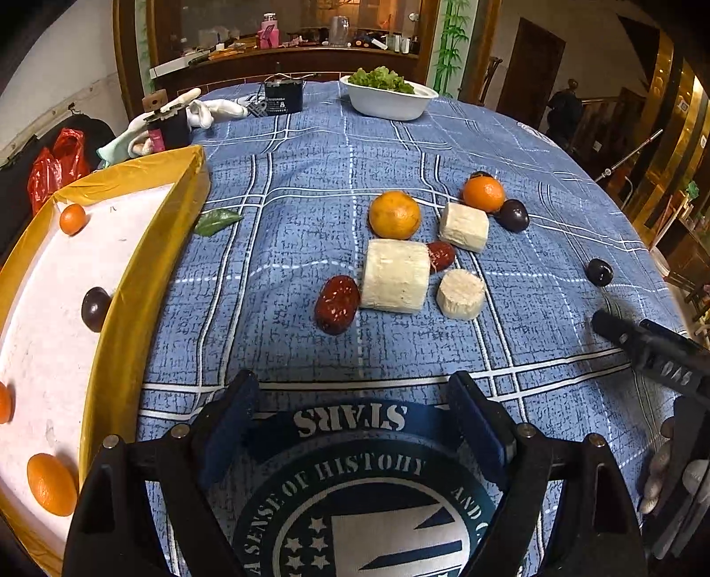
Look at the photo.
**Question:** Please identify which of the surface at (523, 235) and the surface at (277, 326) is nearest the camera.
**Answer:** the surface at (277, 326)

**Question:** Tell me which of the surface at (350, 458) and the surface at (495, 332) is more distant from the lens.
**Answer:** the surface at (495, 332)

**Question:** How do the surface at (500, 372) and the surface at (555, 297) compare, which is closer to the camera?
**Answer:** the surface at (500, 372)

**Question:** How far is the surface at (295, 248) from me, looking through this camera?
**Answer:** 6.4 inches

